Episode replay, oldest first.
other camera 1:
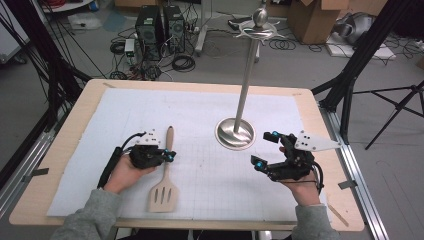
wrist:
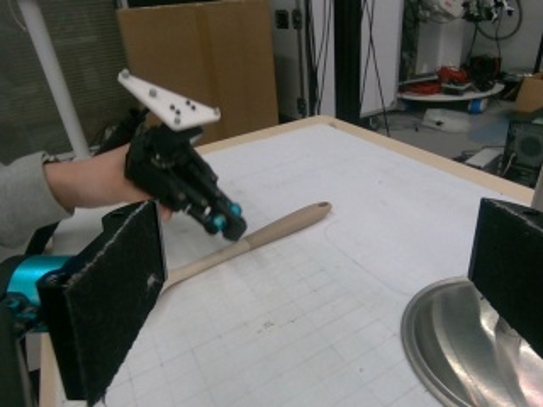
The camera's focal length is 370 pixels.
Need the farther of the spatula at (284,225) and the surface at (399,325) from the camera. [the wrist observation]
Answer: The spatula at (284,225)
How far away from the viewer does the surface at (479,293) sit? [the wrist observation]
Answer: 30.2 cm
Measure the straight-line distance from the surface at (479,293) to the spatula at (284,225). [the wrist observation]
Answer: 20.0 cm
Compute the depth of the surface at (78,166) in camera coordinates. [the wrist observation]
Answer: 37.7 cm
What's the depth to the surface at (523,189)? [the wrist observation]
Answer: 45.4 cm
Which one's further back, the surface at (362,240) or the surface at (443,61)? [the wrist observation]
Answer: The surface at (443,61)
